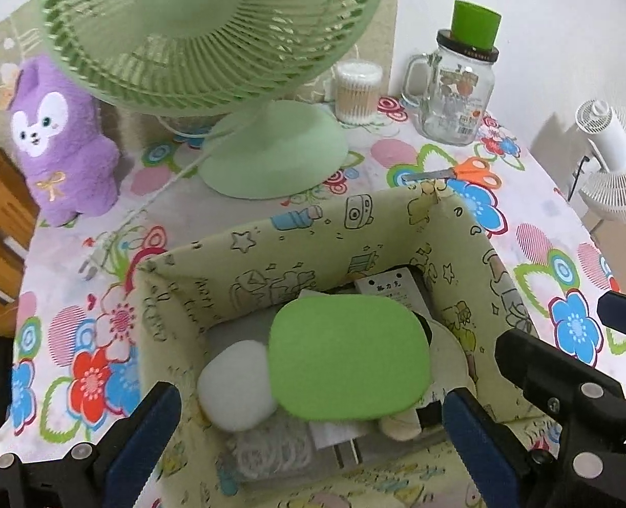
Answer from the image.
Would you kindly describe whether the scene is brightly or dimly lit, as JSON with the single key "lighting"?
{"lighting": "bright"}
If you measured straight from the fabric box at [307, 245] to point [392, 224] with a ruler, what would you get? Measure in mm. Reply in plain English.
Best guess: 54 mm.
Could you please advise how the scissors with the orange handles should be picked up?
Grip them by the orange handles with the blades closed and pointing away from people.
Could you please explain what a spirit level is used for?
A spirit level is used to check whether a surface is perfectly horizontal or vertical.
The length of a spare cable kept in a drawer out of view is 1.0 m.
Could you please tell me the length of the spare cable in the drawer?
1.0 m
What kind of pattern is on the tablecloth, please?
Colourful flowers and circles
